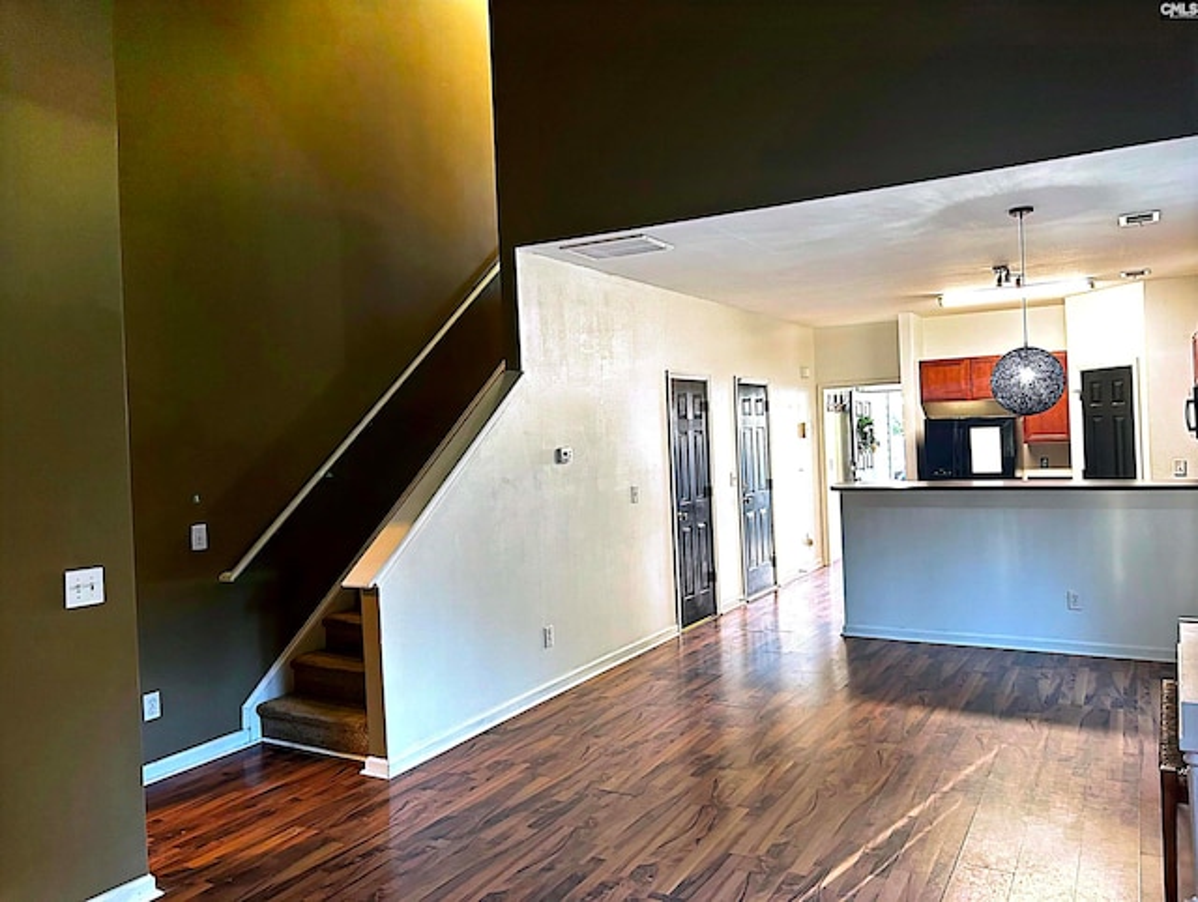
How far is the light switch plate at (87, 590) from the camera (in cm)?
287.3
